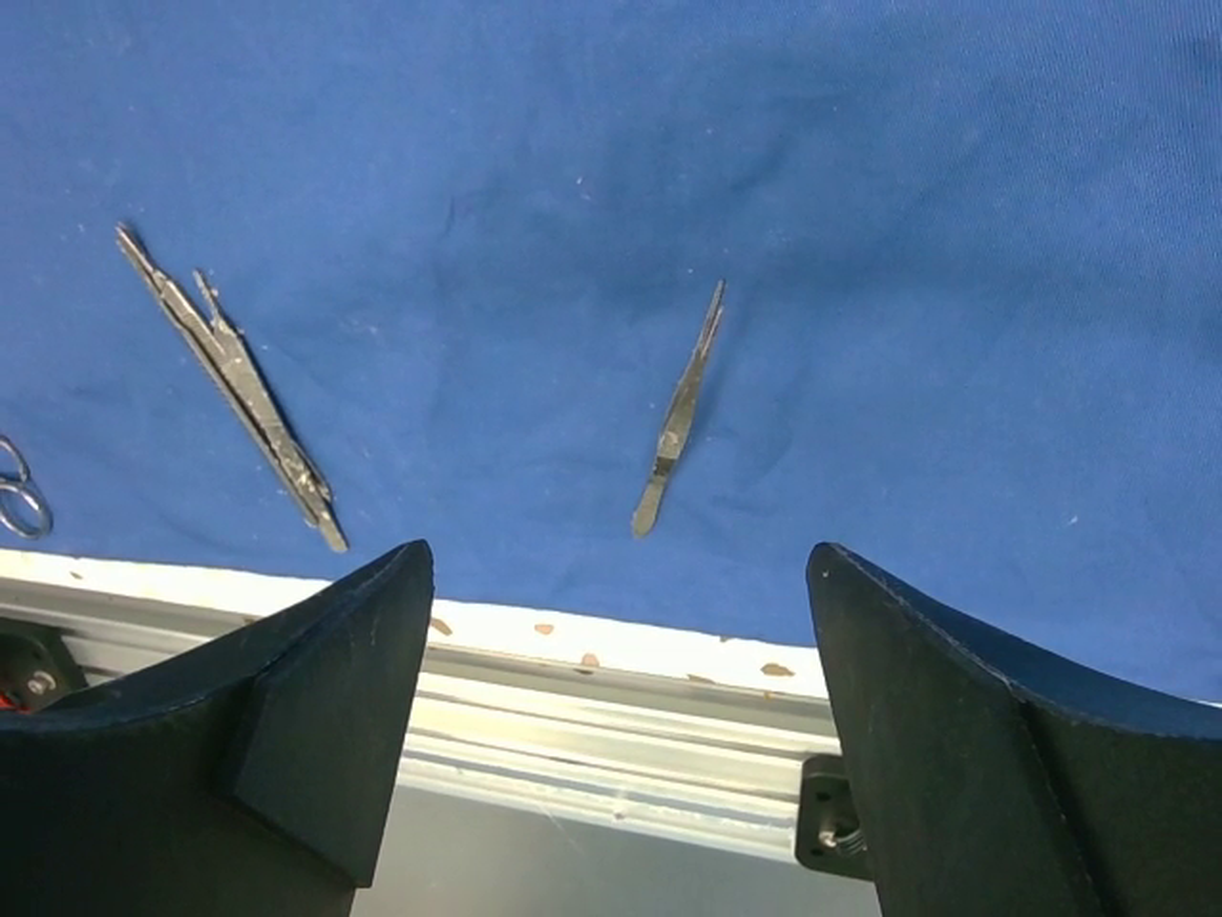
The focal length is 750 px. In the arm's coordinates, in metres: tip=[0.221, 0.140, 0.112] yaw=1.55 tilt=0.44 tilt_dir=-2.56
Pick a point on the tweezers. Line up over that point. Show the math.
Tweezers: pixel (676, 428)
Where the gripper would land: (704, 377)
Offset right in the picture ≈ -0.009 m
Offset up in the picture ≈ -0.019 m
Picture right, in the arm's axes = (cos(yaw), sin(yaw)) = (cos(1.55), sin(1.55)) = (0.021, 1.000)
Picture up, in the arm's axes = (-sin(yaw), cos(yaw)) = (-1.000, 0.021)
Move = offset right × picture right + offset up × picture up = -0.009 × (0.021, 1.000) + (-0.019) × (-1.000, 0.021) = (0.019, -0.009) m
Target = tip + move = (0.221, 0.140) + (0.019, -0.009) = (0.240, 0.131) m
Distance to move = √(0.019² + (-0.009)²) = 0.021 m
Lined up before moving (within 0.02 m)? 0.021 ≥ 0.02, so no
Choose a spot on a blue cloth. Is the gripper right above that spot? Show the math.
Blue cloth: pixel (464, 214)
Where the gripper would land: (704, 377)
Offset right in the picture ≈ -0.072 m
Offset up in the picture ≈ 0.047 m
Picture right, in the arm's axes = (cos(yaw), sin(yaw)) = (cos(1.55), sin(1.55)) = (0.021, 1.000)
Picture up, in the arm's axes = (-sin(yaw), cos(yaw)) = (-1.000, 0.021)
Move = offset right × picture right + offset up × picture up = -0.072 × (0.021, 1.000) + 0.047 × (-1.000, 0.021) = (-0.049, -0.071) m
Target = tip + move = (0.221, 0.140) + (-0.049, -0.071) = (0.172, 0.069) m
Distance to move = √((-0.049)² + (-0.071)²) = 0.086 m
Lined up (within 0.02 m)? 0.086 ≥ 0.02, so no
